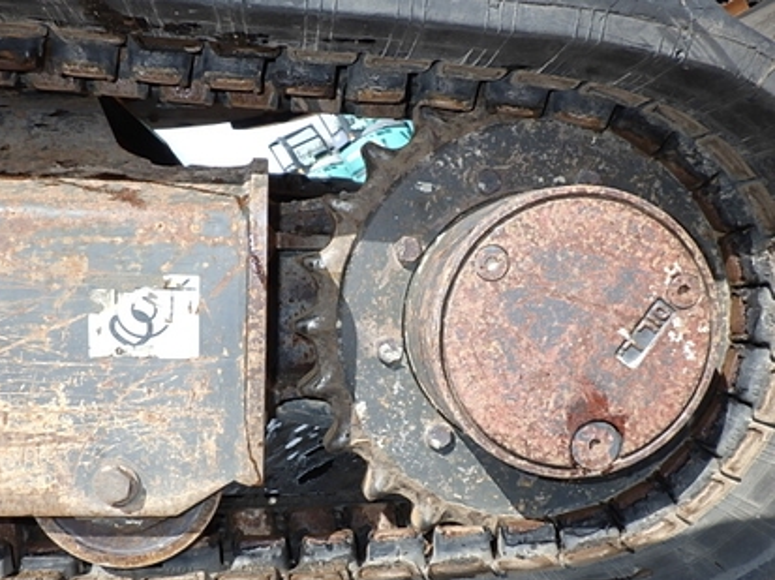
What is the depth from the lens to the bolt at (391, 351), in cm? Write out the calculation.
Opposite edges: (389, 338), (389, 366)
Physical size parallel to the image plane ≈ 2.2 cm
Size in pixels = 366 - 338 = 28 px
Focal length ≈ 730 px
Depth = focal length * physical size / size in pixels = 730 * 2.2 / 28 = 57.4 cm
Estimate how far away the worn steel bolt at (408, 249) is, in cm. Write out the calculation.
Opposite edges: (408, 235), (408, 267)
Physical size parallel to the image plane ≈ 2.5 cm
Size in pixels = 267 - 235 = 32 px
Depth = focal length * physical size / size in pixels = 730 * 2.5 / 32 = 57.0 cm
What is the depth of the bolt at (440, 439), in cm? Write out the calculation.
Opposite edges: (440, 422), (440, 453)
Physical size parallel to the image plane ≈ 2.5 cm
Size in pixels = 453 - 422 = 31 px
Depth = focal length * physical size / size in pixels = 730 * 2.5 / 31 = 58.9 cm
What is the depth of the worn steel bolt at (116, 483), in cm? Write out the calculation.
Opposite edges: (92, 486), (140, 486)
Physical size parallel to the image plane ≈ 3.3 cm
Size in pixels = 140 - 92 = 48 px
Depth = focal length * physical size / size in pixels = 730 * 3.3 / 48 = 50.2 cm
